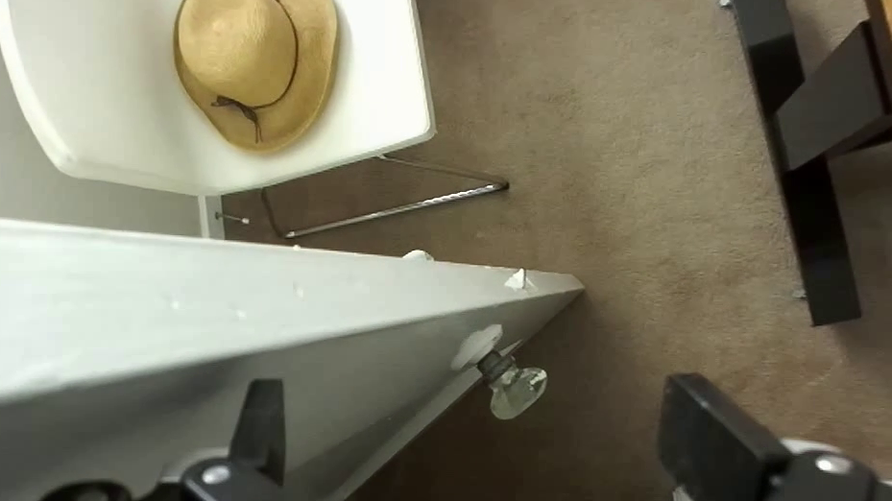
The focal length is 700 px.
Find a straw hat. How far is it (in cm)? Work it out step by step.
Position in the image: (255, 32)
Edges: (176, 57), (333, 57)
Apparent size = 333 − 176 = 157 px
Actual size ≈ 25.0 cm
Depth = focal length × actual size / apparent size = 700 × 25.0 / 157 = 111.5 cm
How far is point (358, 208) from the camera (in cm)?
168.6
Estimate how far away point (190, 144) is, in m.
1.175
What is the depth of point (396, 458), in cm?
168.4
